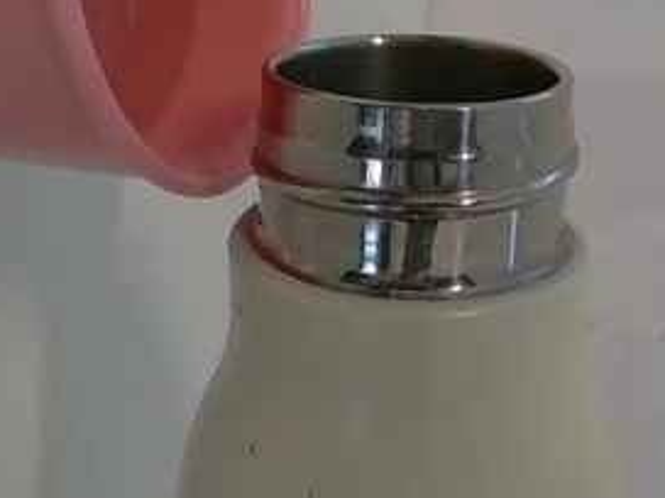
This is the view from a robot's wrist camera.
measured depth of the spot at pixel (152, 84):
6.3 inches
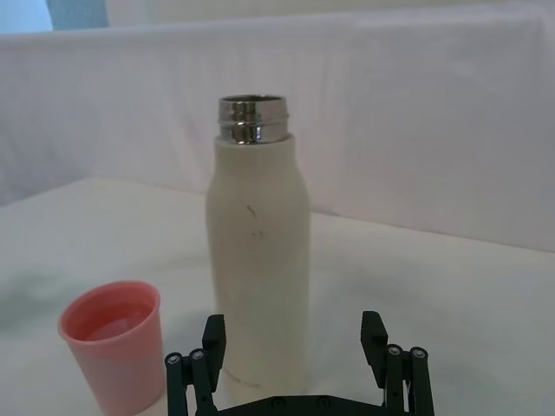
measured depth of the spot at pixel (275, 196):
7.4 inches
